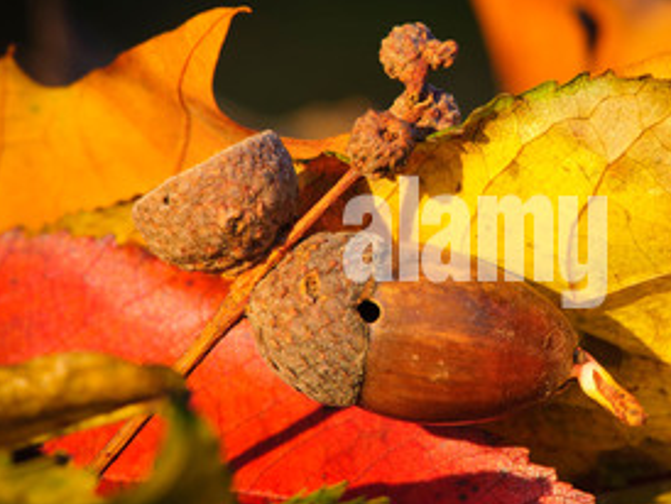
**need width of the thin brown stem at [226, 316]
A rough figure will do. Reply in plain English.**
About 2 mm, judging by the image.

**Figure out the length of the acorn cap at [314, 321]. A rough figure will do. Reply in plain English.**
Estimated 13 mm.

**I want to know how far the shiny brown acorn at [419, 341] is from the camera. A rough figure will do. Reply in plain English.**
122 mm from the camera.

